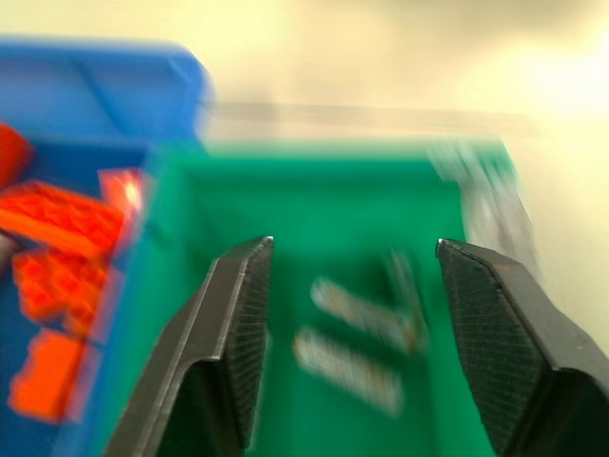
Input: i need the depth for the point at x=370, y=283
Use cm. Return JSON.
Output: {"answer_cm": 19.0}
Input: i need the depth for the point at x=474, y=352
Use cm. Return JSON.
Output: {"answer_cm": 7.8}
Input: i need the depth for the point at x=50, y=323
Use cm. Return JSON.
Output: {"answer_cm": 19.3}
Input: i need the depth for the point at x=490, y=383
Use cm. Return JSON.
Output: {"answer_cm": 7.1}
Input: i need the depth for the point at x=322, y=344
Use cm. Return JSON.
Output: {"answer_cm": 18.2}
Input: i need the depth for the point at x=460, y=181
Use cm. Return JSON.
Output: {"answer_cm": 12.6}
